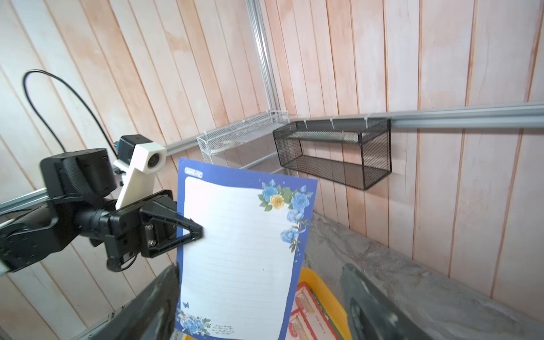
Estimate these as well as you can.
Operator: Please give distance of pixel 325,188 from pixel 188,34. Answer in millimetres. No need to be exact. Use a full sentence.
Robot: Measured point to point, pixel 325,188 and pixel 188,34 are 730 mm apart.
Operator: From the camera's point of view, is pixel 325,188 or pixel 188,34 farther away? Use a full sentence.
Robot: Ranking pixel 188,34 and pixel 325,188 by depth, the farther comes out as pixel 325,188.
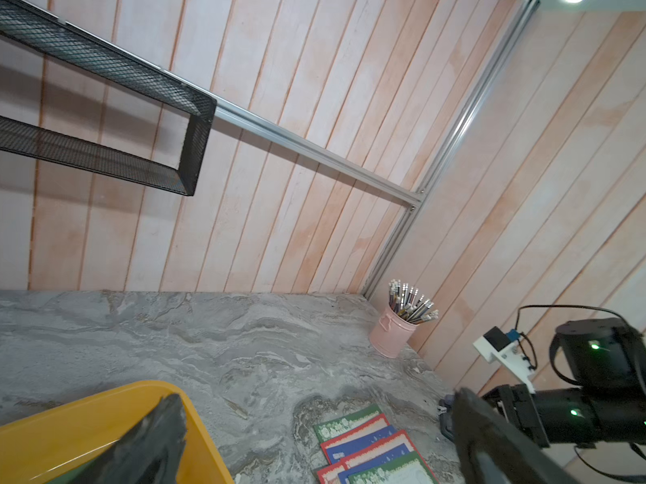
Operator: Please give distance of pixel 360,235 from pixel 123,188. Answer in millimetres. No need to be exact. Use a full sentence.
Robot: Measured point to point, pixel 360,235 and pixel 123,188 are 609 mm apart.
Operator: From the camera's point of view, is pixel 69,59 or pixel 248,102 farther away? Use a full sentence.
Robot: Ranking pixel 248,102 and pixel 69,59 by depth, the farther comes out as pixel 248,102.
